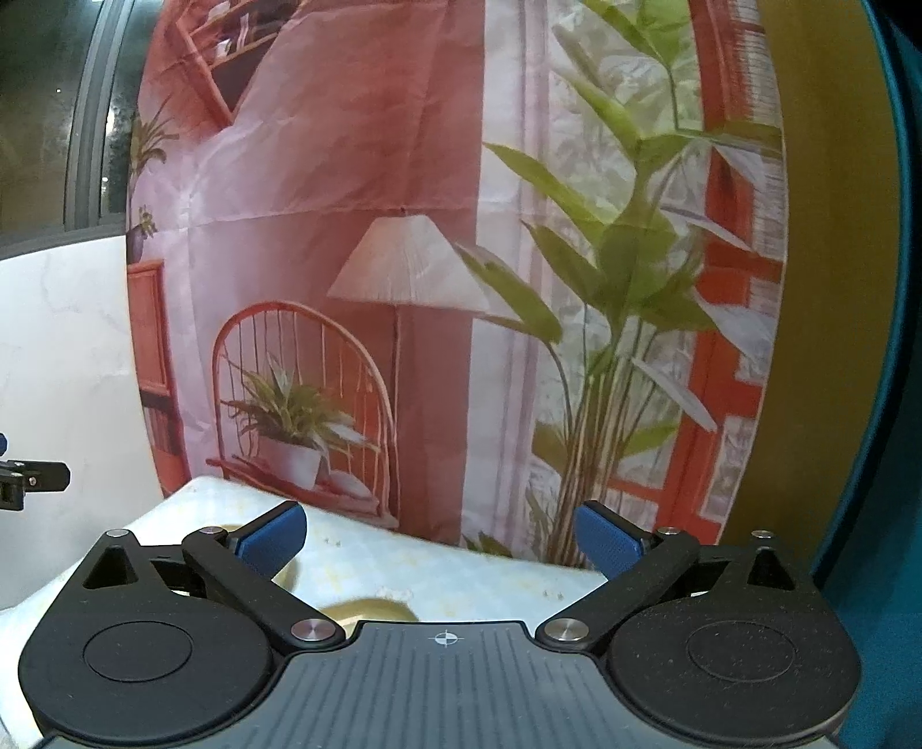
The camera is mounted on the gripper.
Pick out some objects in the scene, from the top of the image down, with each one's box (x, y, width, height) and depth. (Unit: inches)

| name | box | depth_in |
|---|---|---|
| printed backdrop cloth | [128, 0, 659, 565] | 21.0 |
| printed backdrop cloth | [0, 477, 604, 272] | 21.6 |

